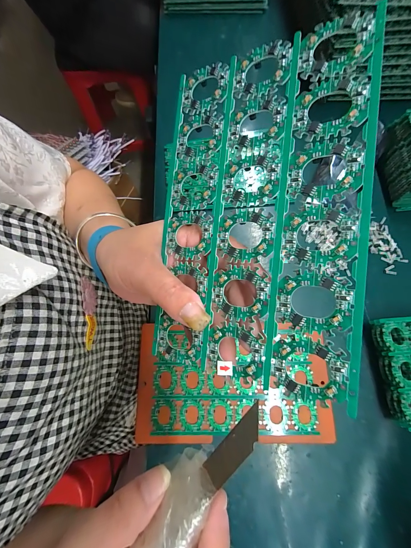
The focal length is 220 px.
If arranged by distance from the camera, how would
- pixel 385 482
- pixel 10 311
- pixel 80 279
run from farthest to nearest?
1. pixel 385 482
2. pixel 80 279
3. pixel 10 311

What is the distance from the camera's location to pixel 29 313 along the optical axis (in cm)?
15.9

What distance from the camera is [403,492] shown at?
26.2 cm

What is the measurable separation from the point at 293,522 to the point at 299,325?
303mm

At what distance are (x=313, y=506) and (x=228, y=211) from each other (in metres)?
0.353

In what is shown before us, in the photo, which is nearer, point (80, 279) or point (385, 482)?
point (80, 279)

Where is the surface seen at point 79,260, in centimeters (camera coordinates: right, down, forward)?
(-12.9, -1.5, 23.3)

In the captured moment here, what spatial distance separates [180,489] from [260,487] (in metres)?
0.227

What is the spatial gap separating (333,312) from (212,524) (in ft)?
0.382

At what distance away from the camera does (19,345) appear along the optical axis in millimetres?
156

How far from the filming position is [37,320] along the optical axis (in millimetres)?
164

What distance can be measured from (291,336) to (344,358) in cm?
2.5

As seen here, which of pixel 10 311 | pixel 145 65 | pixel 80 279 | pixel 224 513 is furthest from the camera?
pixel 145 65

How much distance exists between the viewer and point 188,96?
15.6cm

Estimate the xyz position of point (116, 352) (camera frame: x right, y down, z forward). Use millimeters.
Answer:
(-107, 96, 276)

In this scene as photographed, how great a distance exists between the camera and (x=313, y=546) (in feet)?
0.838

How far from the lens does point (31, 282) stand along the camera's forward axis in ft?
0.504

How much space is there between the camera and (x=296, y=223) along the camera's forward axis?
0.389 ft

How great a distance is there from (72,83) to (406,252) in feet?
3.817

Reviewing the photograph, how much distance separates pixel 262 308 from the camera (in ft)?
0.409

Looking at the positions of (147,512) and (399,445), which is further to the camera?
(399,445)

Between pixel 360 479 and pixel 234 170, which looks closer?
pixel 234 170

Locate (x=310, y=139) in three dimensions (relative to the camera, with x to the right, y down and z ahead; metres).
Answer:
(0.057, -0.072, 0.119)
